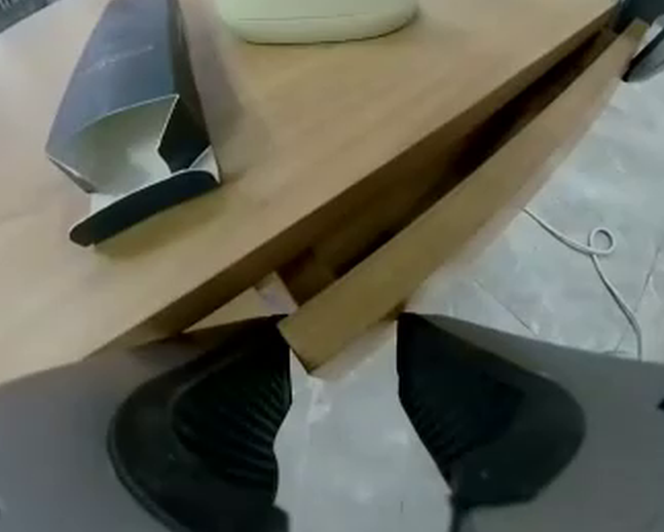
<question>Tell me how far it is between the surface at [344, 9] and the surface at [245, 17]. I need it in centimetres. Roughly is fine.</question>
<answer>4 cm</answer>
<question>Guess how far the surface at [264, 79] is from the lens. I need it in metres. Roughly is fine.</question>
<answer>0.10 m</answer>
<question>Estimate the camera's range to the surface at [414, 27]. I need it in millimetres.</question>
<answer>111 mm</answer>
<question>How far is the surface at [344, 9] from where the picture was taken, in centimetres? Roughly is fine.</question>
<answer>9 cm</answer>
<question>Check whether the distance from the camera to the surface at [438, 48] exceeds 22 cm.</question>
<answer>no</answer>
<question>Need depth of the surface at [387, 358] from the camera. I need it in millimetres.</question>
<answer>508 mm</answer>
